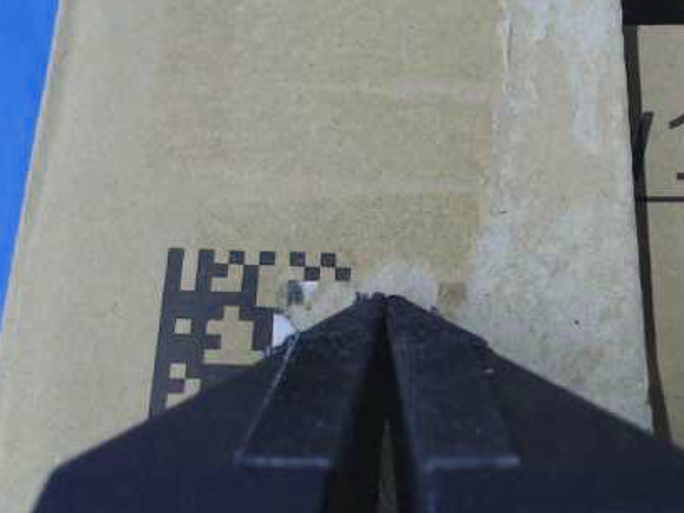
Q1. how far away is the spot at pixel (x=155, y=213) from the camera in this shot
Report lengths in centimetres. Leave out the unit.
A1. 19.6

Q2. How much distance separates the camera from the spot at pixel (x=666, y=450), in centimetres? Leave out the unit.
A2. 9.8

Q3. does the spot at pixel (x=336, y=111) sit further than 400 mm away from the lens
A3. No

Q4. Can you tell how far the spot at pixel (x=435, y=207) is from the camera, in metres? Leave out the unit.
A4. 0.196

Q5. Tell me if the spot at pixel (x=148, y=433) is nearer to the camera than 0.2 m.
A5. Yes

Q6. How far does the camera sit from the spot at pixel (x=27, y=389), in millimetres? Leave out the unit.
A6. 182

